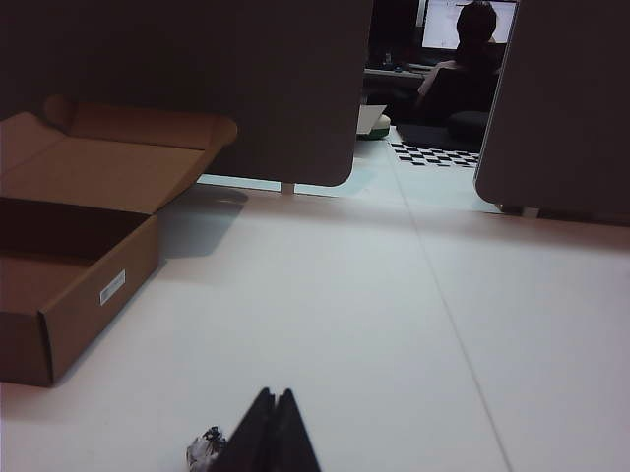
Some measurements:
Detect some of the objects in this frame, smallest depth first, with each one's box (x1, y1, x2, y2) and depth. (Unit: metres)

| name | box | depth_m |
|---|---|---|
| crumpled plastic wrapper | [186, 427, 226, 472] | 0.266 |
| open brown cardboard box | [0, 96, 237, 385] | 0.505 |
| dark gray partition panel | [0, 0, 371, 186] | 0.648 |
| dark gray partition panel | [475, 0, 630, 212] | 0.680 |
| black and white checkerboard | [391, 144, 478, 168] | 1.069 |
| computer monitor | [369, 0, 419, 47] | 3.559 |

